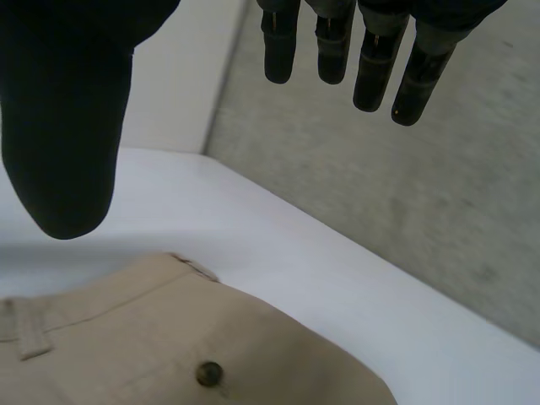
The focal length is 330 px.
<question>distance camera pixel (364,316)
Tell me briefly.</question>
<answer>About 45.0cm.</answer>
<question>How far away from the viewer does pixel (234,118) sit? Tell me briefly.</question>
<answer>92.7cm or so.</answer>
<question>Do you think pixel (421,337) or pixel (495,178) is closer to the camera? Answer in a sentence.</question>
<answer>It looks like pixel (421,337) is nearer.</answer>
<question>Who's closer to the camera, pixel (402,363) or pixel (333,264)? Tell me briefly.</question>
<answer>Going with pixel (402,363).</answer>
